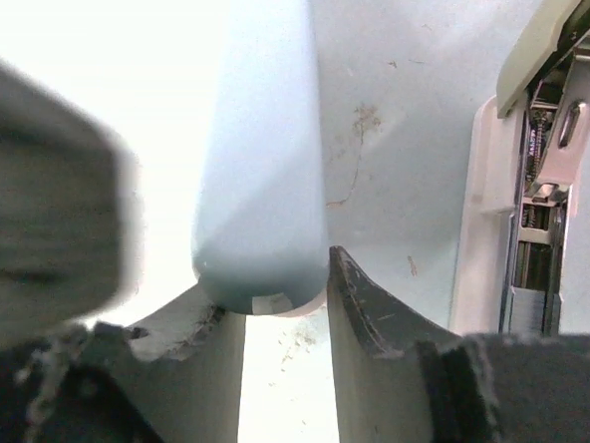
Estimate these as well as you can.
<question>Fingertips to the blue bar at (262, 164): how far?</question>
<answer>About 6.2 cm</answer>
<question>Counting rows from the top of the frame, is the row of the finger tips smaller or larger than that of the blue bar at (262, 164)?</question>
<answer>Larger</answer>
